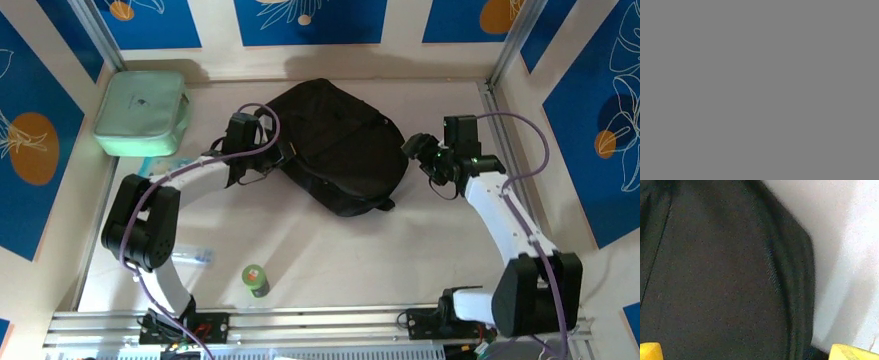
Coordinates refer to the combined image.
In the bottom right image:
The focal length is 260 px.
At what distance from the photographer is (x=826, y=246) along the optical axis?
0.771 ft

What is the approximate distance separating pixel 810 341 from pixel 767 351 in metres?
0.036

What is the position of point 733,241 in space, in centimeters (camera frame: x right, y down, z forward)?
(-2.2, -2.4, 21.2)

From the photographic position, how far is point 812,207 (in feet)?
0.790

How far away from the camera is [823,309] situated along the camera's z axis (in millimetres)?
238

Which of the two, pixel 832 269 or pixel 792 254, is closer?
pixel 792 254

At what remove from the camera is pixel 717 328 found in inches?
8.50

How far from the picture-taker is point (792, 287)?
18.8 cm

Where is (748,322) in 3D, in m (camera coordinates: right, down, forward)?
(-0.009, 0.041, 0.201)

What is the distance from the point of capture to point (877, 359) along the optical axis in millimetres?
80

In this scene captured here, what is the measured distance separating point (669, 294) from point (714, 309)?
0.190 ft

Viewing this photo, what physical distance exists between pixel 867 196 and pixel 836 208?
0.085 ft

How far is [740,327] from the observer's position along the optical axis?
20.4 centimetres

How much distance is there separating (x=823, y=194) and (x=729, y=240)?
0.097 meters

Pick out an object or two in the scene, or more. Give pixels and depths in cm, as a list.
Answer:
- student bag (705, 297): 22.5 cm

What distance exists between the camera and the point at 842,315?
0.752 ft
